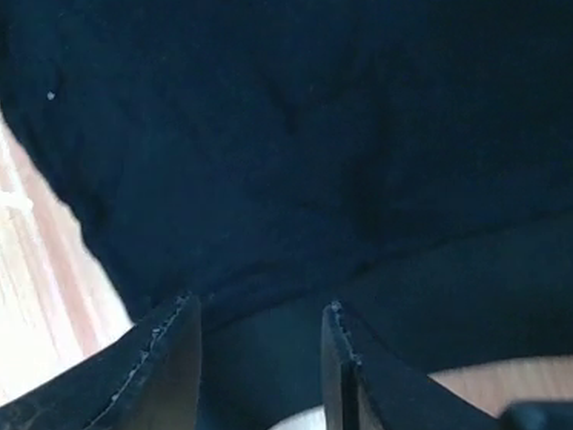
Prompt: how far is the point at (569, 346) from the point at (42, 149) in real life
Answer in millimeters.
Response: They're about 183 millimeters apart.

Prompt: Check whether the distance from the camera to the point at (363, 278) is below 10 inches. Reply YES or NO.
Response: YES.

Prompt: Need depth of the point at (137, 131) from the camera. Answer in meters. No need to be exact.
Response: That's 0.22 meters.

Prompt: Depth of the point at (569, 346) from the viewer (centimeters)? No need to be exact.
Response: 20 centimeters from the camera.

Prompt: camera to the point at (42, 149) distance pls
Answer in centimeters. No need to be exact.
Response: It's about 23 centimeters away.

